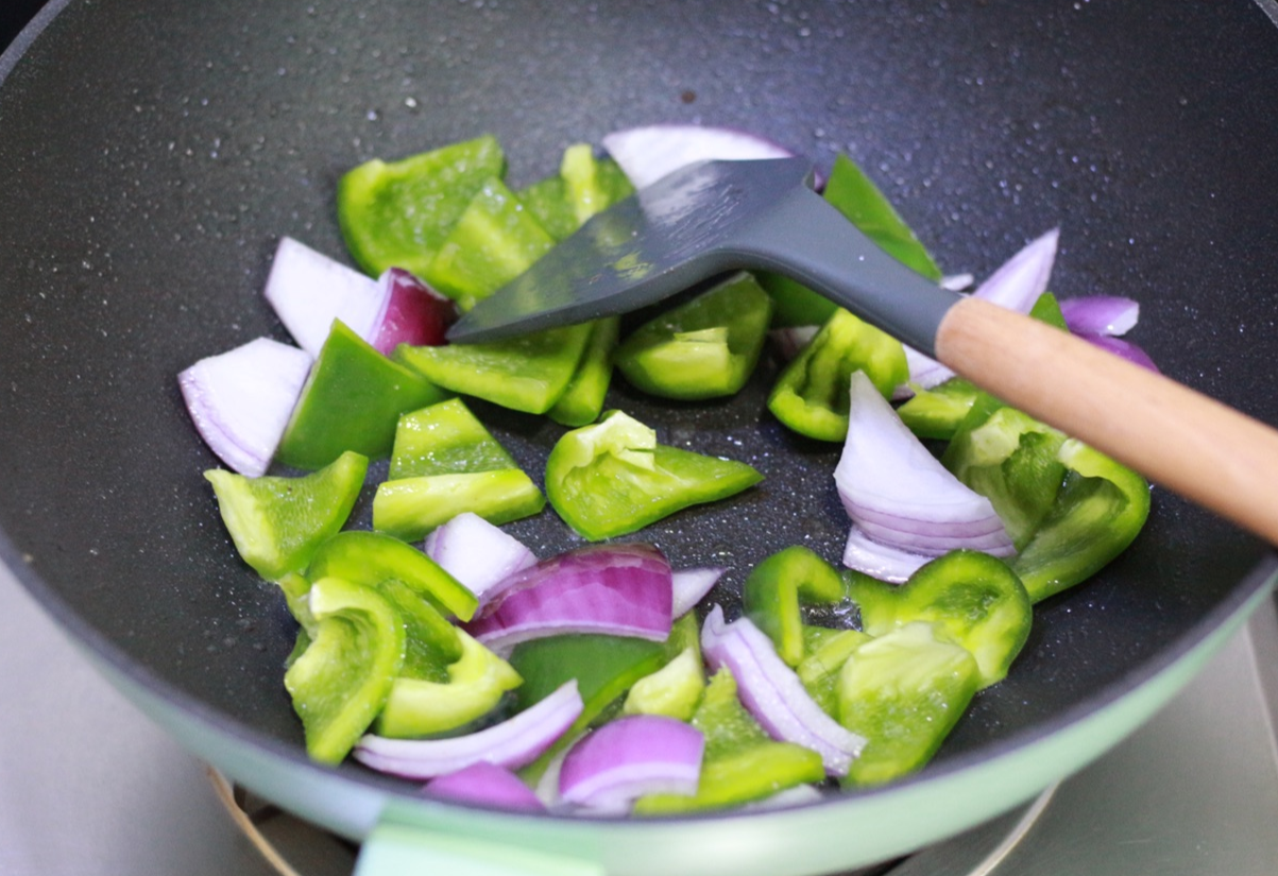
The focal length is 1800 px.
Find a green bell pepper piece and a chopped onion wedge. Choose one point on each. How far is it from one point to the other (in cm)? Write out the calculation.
Green bell pepper piece: pixel (630, 478), depth ≈ 45.6 cm
Chopped onion wedge: pixel (477, 745), depth ≈ 38.1 cm
Offset across the image ≈ 6.4 cm
Depth offset = 45.6 − 38.1 = 7.5 cm
Total distance = √(offset across the image² + depth offset²) = √(6.4² + 7.5²) = 9.9 cm
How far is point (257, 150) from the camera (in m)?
0.498
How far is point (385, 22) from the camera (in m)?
0.514
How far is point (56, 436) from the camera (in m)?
0.414
